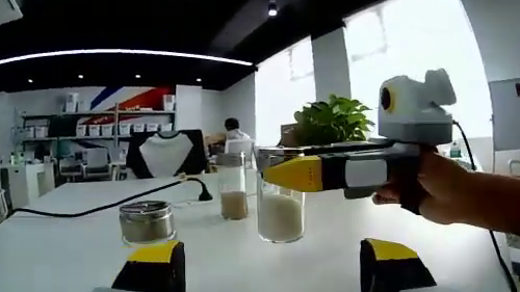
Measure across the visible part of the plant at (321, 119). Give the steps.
Real size: about 34.9 cm
Endpoints: (295, 122), (367, 115)
Apparent size = sqrt((367 - 295)^2 + (122 - 115)^2) = 72 px
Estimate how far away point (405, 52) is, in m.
2.02
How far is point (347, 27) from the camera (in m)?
2.64
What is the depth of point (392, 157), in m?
0.15
